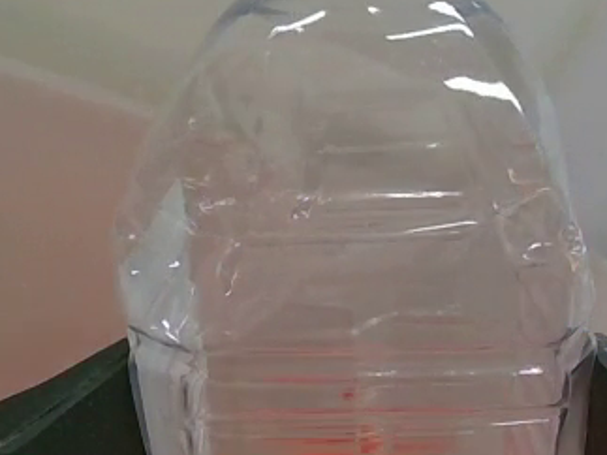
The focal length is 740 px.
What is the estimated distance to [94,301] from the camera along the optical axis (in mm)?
505

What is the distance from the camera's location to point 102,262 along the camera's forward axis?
0.496 m

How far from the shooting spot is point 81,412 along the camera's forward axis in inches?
4.09

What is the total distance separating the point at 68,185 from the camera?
1.510 ft

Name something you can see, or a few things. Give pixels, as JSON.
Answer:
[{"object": "bottle", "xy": [367, 277]}]

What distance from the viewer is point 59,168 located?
0.452 metres

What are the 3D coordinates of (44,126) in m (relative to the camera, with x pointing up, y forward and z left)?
(0.055, 0.435, 0.143)

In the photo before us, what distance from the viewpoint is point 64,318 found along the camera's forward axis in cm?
49.8

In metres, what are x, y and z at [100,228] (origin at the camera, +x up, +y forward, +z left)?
(-0.001, 0.484, 0.126)

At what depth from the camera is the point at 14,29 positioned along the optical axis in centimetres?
46.3

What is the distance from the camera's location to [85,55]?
48.6 centimetres
